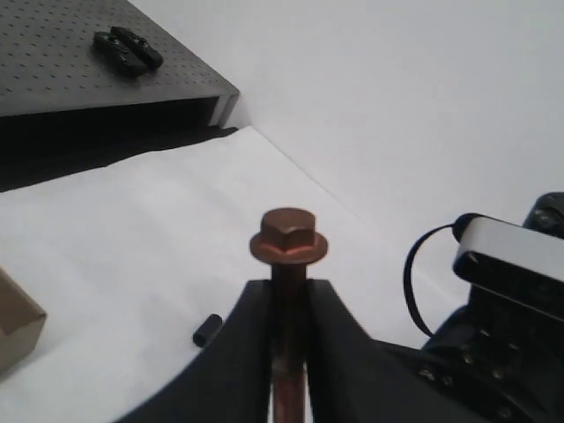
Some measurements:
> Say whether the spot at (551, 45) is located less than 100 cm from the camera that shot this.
Yes
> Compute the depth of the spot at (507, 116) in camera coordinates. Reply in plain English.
Around 66.3 cm.
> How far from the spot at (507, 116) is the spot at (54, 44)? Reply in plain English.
Around 67.5 cm, point to point.
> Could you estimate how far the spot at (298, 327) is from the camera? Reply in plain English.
10.9 cm.
